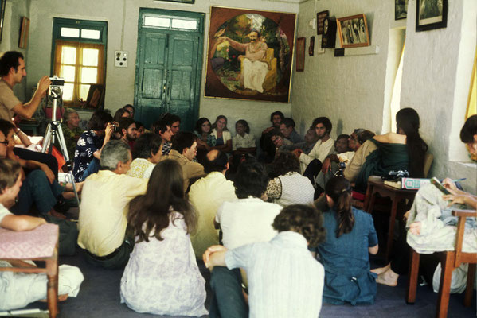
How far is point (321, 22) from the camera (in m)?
8.750
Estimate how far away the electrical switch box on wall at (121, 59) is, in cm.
1019.5
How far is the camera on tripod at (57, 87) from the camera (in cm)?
556.1
